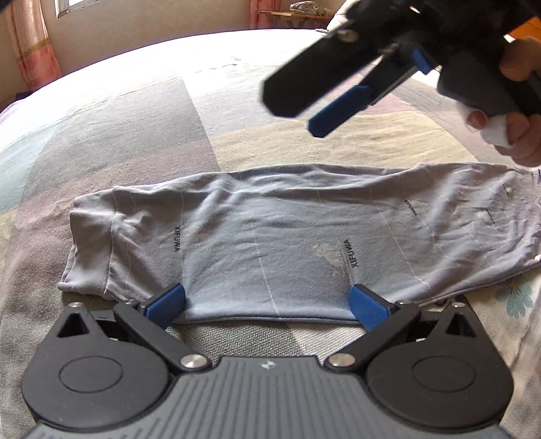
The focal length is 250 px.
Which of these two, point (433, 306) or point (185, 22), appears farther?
point (185, 22)

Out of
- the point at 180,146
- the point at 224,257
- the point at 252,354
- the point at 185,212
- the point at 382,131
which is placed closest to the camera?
the point at 252,354

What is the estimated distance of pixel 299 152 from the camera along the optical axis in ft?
0.76

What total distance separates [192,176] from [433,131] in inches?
13.38

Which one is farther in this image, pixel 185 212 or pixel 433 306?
pixel 185 212

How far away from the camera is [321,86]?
70mm

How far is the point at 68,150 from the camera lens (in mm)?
239

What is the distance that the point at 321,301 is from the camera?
14.1 centimetres

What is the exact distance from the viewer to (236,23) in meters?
1.52

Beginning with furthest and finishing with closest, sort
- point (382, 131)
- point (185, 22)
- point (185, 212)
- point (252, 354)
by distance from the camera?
point (185, 22)
point (382, 131)
point (185, 212)
point (252, 354)

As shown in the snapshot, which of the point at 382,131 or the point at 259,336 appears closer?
the point at 259,336

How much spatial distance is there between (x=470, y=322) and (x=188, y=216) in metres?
0.18

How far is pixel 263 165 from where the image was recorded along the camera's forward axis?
21.6 cm

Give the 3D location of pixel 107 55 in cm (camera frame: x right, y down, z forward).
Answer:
(-121.9, -131.0, 127.2)

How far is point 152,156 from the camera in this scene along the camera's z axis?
0.22 m

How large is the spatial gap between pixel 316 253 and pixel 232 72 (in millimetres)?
383

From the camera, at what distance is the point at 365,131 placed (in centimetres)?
27.2

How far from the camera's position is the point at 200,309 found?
0.14 meters

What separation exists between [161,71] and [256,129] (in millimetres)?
353

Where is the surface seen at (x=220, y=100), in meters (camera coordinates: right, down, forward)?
(-0.063, -0.170, 0.301)

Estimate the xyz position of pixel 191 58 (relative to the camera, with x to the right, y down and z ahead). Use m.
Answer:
(-0.184, -0.406, 0.481)

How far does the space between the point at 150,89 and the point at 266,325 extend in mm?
410

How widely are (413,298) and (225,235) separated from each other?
0.13m
